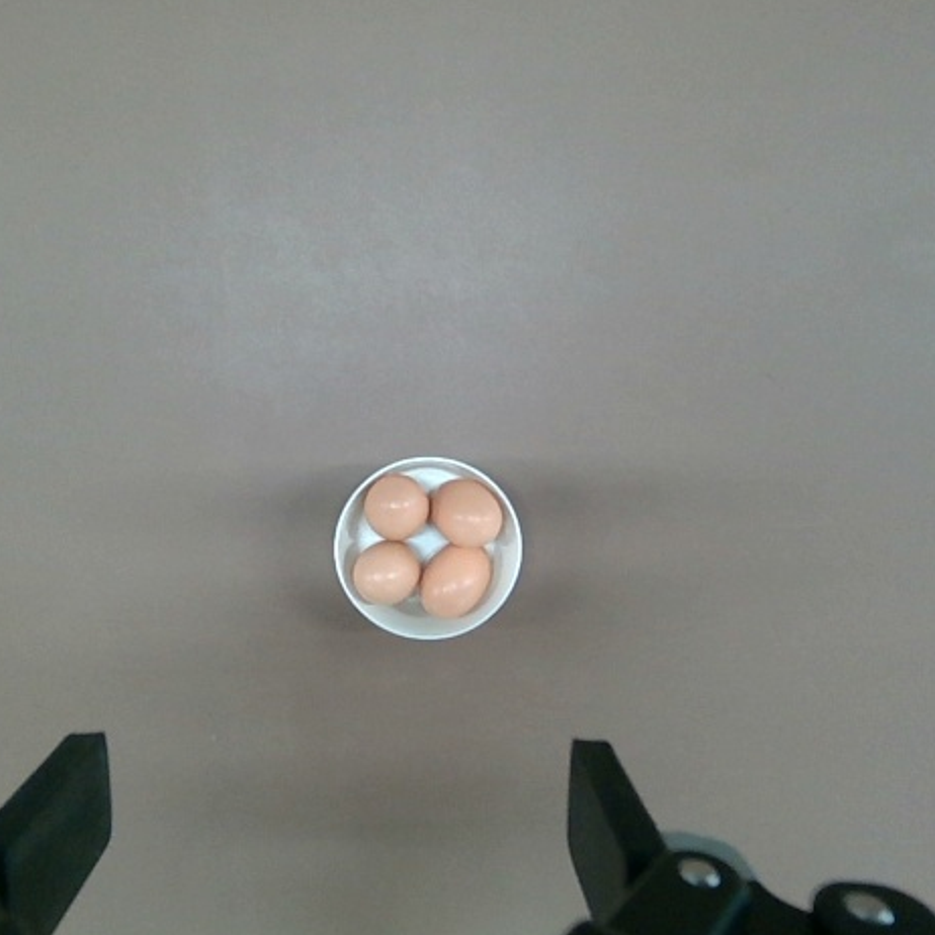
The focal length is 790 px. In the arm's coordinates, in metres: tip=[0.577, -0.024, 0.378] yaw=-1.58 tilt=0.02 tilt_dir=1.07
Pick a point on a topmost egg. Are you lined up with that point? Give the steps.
Topmost egg: pixel (395, 506)
Going straight down, the gripper lands at: (384, 509)
Offset right in the image ≈ 0.007 m
Offset up in the image ≈ 0.001 m
Image right, in the arm's axes = (cos(yaw), sin(yaw)) = (cos(-1.58), sin(-1.58)) = (-0.009, -1.000)
Image up, in the arm's axes = (-sin(yaw), cos(yaw)) = (1.000, -0.009)
Move = offset right × image right + offset up × image up = 0.007 × (-0.009, -1.000) + 0.001 × (1.000, -0.009) = (0.001, -0.007) m
Goal = tip + move = (0.577, -0.024) + (0.001, -0.007) = (0.578, -0.031) m
Distance to move = √(0.001² + (-0.007)²) = 0.007 m
Lined up (within 0.02 m)? 0.007 < 0.02, so yes
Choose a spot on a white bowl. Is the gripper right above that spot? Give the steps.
White bowl: pixel (407, 620)
Going straight down, the gripper lands at: (384, 509)
Offset right in the image ≈ 0.014 m
Offset up in the image ≈ -0.078 m
Image right, in the arm's axes = (cos(yaw), sin(yaw)) = (cos(-1.58), sin(-1.58)) = (-0.009, -1.000)
Image up, in the arm's axes = (-sin(yaw), cos(yaw)) = (1.000, -0.009)
Move = offset right × image right + offset up × image up = 0.014 × (-0.009, -1.000) + (-0.078) × (1.000, -0.009) = (-0.078, -0.013) m
Goal = tip + move = (0.577, -0.024) + (-0.078, -0.013) = (0.499, -0.037) m
Distance to move = √((-0.078)² + (-0.013)²) = 0.079 m
Lined up (within 0.02 m)? 0.079 ≥ 0.02, so no
